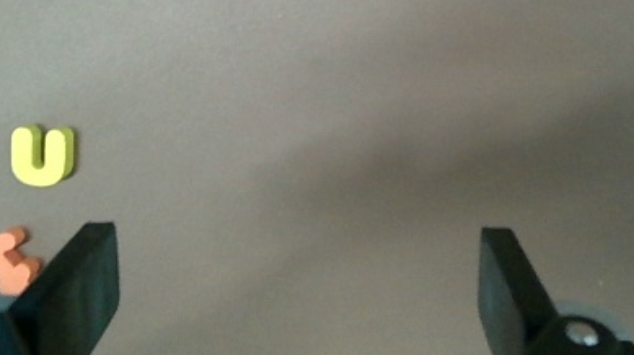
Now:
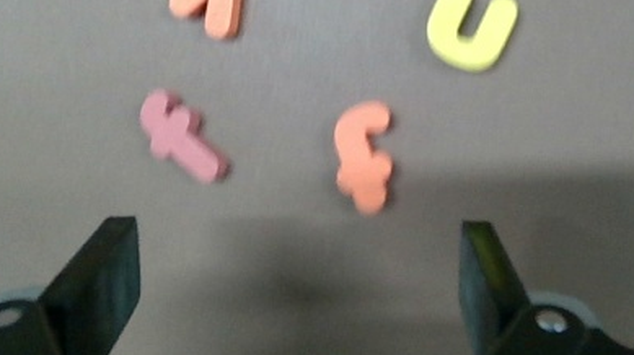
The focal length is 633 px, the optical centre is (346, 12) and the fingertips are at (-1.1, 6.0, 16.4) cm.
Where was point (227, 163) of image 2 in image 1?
out of view
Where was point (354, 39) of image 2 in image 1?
out of view
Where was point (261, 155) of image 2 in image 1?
out of view
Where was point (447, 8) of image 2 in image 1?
[19, 152]
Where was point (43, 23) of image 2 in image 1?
out of view
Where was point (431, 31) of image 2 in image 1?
[15, 170]
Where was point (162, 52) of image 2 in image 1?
out of view
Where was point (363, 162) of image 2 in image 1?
[10, 272]
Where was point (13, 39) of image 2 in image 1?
out of view
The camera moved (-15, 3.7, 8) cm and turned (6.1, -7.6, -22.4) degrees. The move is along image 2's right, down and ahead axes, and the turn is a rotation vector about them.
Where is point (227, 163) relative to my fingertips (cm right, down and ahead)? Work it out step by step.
In image 1: out of view, so can't triangulate
Estimated depth ≈ 20.5 cm
Right of the camera = (x - centre x) · depth / focal length = (227 - 346) · 20.5 / 633 = -3.9 cm
Down from the camera = (y - centre y) · depth / focal length = (163 - 12) · 20.5 / 633 = 4.9 cm
From the fingertips = (right, down, depth) - fingertips = (-3.9, 4.9, 20.5) - (-1.1, 6.0, 16.4) = (-2.8, -1.1, 4.1) cm
Would closing now pinch that exact spot? no
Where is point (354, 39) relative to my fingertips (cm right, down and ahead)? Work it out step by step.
In image 1: out of view, so can't triangulate
Estimated depth ≈ 20.3 cm
Right of the camera = (x - centre x) · depth / focal length = (354 - 346) · 20.3 / 633 = 0.3 cm
Down from the camera = (y - centre y) · depth / focal length = (39 - 12) · 20.3 / 633 = 0.9 cm
From the fingertips = (right, down, depth) - fingertips = (0.3, 0.9, 20.3) - (-1.1, 6.0, 16.4) = (1.4, -5.1, 3.9) cm
Would closing now pinch that exact spot? no
